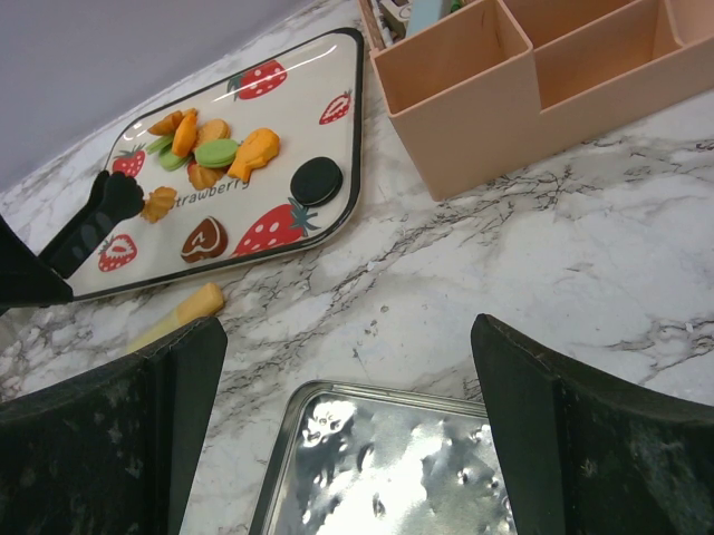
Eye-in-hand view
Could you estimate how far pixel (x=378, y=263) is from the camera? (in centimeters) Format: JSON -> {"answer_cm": 31.8}
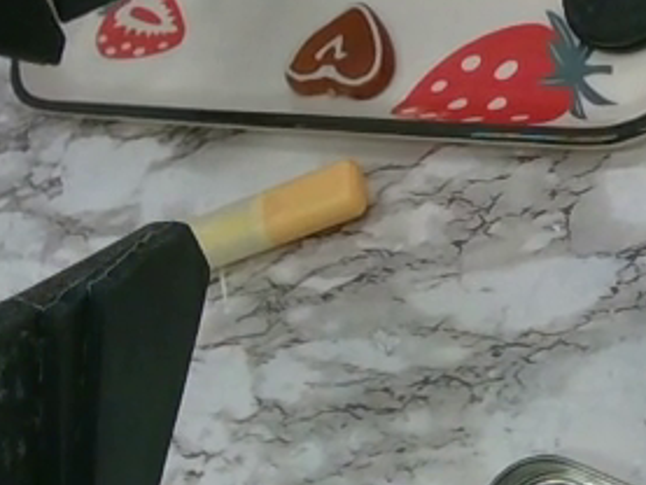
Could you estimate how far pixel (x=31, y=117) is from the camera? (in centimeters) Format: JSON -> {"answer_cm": 48.7}
